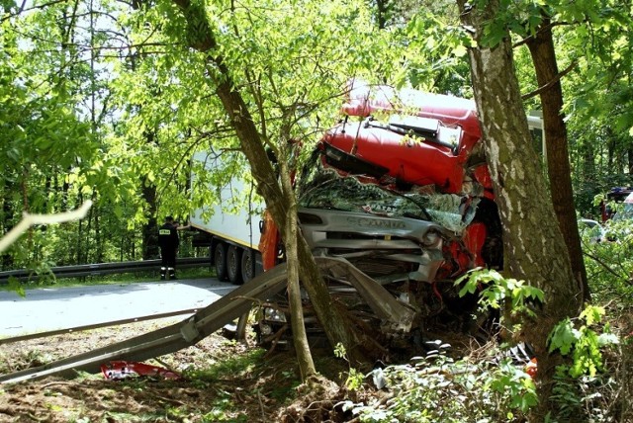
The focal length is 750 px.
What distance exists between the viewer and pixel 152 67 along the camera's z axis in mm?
8852

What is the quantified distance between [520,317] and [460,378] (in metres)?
0.73

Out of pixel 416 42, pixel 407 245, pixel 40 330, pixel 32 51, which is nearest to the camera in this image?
pixel 416 42

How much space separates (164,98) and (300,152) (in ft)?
5.93

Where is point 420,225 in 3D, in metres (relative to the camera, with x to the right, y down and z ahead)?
(1.24, 0.17, 8.95)

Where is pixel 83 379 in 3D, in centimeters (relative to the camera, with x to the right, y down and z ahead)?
(-216, 156, 699)

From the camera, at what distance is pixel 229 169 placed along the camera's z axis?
376 inches

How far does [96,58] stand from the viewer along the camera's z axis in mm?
8680

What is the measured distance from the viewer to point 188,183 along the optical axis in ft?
31.4

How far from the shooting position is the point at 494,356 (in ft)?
17.7

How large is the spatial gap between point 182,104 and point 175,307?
6569 mm

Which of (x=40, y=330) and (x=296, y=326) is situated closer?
(x=296, y=326)

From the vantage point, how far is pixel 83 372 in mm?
7250

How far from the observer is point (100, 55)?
8727 millimetres

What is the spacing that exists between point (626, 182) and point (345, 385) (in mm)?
27216

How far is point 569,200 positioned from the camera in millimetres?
8211

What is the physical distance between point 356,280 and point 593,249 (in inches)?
135

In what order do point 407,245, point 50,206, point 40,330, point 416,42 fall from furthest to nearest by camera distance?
1. point 40,330
2. point 407,245
3. point 416,42
4. point 50,206

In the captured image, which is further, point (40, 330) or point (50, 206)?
point (40, 330)

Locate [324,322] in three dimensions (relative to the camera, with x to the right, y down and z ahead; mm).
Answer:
(89, 1178, 7965)

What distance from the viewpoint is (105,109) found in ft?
85.8

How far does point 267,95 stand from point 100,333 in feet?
13.9
